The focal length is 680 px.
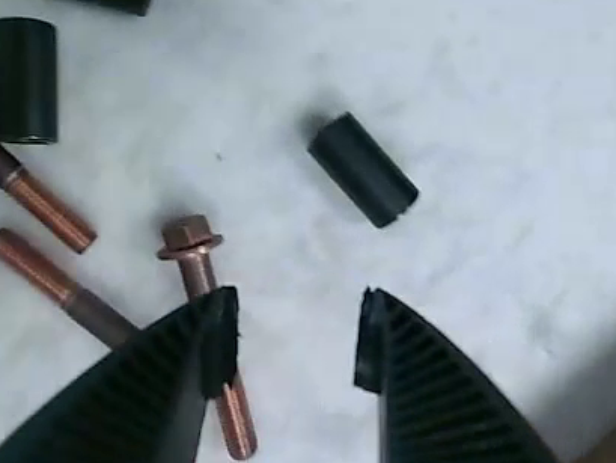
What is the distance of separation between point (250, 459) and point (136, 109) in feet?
0.366

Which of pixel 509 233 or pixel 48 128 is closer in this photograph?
pixel 48 128

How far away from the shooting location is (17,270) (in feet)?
0.622

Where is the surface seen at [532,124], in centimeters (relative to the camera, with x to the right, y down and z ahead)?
(7.2, -3.4, 22.0)

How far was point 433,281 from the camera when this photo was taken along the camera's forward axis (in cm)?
21.7

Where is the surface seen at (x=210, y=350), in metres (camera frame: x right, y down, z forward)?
(-0.017, 0.021, 0.120)

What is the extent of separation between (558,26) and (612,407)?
0.126m

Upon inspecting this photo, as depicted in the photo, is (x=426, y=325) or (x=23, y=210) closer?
(x=426, y=325)

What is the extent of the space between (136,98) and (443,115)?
95 mm

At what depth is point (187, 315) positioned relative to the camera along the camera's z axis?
121mm

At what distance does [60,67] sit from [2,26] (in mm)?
20

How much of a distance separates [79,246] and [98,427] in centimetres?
10.9

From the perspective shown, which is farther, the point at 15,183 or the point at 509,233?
the point at 509,233

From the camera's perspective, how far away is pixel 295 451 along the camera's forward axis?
0.700 feet

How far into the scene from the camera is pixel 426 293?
0.713ft

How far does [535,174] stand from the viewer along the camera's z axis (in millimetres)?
221

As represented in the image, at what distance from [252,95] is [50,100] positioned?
2.29 inches

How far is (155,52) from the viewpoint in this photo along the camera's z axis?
199 millimetres

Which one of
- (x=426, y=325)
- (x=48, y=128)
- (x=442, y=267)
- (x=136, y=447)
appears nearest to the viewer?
(x=136, y=447)

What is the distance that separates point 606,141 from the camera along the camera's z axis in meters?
0.224

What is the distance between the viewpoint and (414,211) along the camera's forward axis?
0.215 metres

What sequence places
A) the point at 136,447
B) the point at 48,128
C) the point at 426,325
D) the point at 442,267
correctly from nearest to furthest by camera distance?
1. the point at 136,447
2. the point at 426,325
3. the point at 48,128
4. the point at 442,267

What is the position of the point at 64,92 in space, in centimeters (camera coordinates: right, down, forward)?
(-7.2, -4.1, 19.6)
